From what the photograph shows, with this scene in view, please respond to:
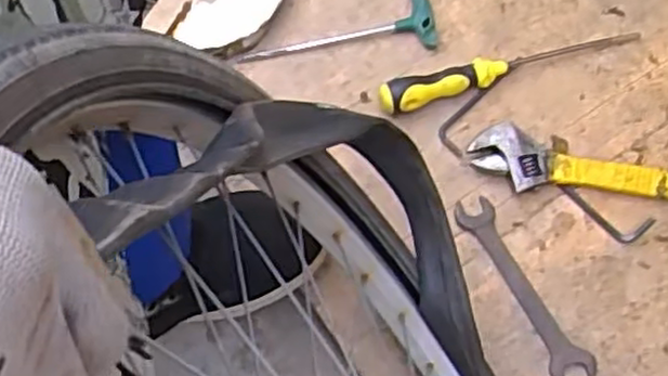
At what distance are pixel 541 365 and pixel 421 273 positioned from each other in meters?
0.15

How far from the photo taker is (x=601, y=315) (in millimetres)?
652

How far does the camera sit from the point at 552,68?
72.0 centimetres

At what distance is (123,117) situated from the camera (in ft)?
1.17

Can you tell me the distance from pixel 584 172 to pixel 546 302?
0.12 metres

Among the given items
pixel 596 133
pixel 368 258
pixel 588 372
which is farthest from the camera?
pixel 596 133

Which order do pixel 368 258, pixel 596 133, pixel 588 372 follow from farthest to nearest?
pixel 596 133, pixel 588 372, pixel 368 258

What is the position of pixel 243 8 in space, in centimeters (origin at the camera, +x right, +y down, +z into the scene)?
(-8.3, -16.5, 70.8)

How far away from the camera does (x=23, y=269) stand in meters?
0.12

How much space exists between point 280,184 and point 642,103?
0.39 m

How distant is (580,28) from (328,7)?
0.24 m

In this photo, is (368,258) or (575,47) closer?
(368,258)

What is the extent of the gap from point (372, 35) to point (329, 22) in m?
0.04

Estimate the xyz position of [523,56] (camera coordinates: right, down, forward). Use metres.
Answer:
(0.178, -0.123, 0.726)

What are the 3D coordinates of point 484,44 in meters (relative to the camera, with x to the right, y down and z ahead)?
(0.140, -0.133, 0.720)

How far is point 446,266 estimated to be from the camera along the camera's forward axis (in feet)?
1.88

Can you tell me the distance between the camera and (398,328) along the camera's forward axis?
594 mm

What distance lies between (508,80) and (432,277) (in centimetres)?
23.3

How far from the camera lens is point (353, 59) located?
722mm

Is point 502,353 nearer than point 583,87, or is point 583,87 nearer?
point 502,353

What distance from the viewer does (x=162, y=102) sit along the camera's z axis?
376 mm

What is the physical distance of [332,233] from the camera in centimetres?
54.6

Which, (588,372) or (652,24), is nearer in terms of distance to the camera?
(588,372)
